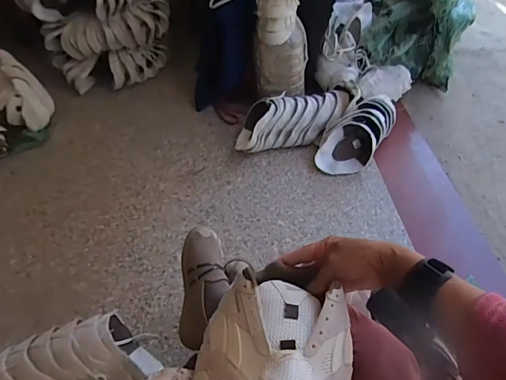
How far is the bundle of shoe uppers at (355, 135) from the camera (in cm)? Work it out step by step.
Opposite edges: (391, 99), (323, 173)
True size ≈ 33.5 cm
Size in the image = √((391 - 323)² + (173 - 99)²) = 100 px
Focal length ≈ 390 px
Depth = focal length · true size / size in the image = 390 · 33.5 / 100 = 130.7 cm
